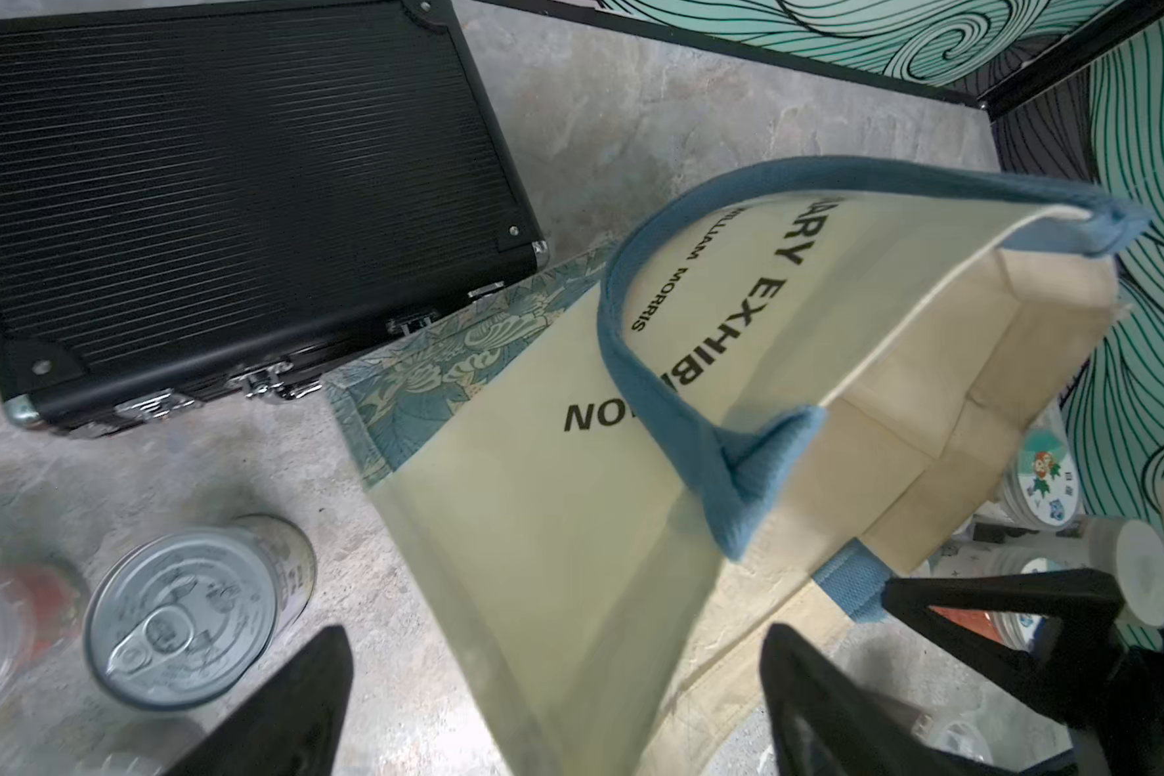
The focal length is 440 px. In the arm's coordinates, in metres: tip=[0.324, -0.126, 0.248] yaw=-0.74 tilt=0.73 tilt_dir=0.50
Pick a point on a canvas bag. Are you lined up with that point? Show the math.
Canvas bag: pixel (556, 536)
Spot straight below the gripper: (512, 592)
Gap right in the image ≈ 0.014 m
Gap up in the image ≈ 0.016 m
Image right, in the arm's axes = (cos(yaw), sin(yaw)) = (cos(-0.74), sin(-0.74)) = (0.738, -0.674)
Image up, in the arm's axes = (-sin(yaw), cos(yaw)) = (0.674, 0.738)
Move = gap right × image right + gap up × image up = 0.014 × (0.738, -0.674) + 0.016 × (0.674, 0.738) = (0.021, 0.002) m
New position = tip + move = (0.324, -0.126) + (0.021, 0.002) = (0.345, -0.124) m
Distance to move = √(0.021² + 0.002²) = 0.021 m
Lined up (within 0.02 m)? 0.021 ≥ 0.02, so no
